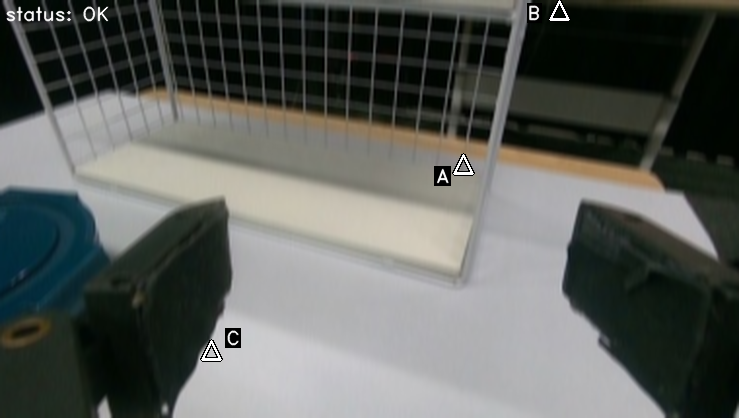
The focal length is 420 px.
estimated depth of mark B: 1542mm
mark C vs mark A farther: Mark A
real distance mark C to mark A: 327mm
